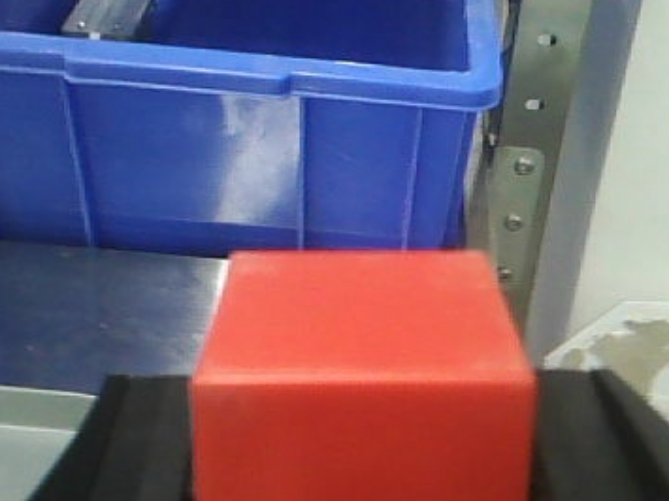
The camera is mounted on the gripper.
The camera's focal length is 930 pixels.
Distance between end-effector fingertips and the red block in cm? approx 3.1 cm
